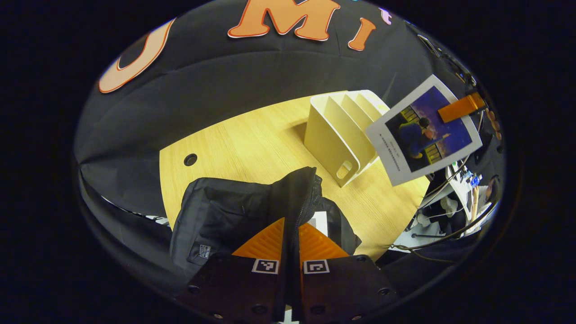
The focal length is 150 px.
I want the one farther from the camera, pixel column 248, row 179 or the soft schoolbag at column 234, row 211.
pixel column 248, row 179

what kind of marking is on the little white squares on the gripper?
black and white square tag codes

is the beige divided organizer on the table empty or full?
it looks empty.

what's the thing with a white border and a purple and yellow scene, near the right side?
a printed picture card

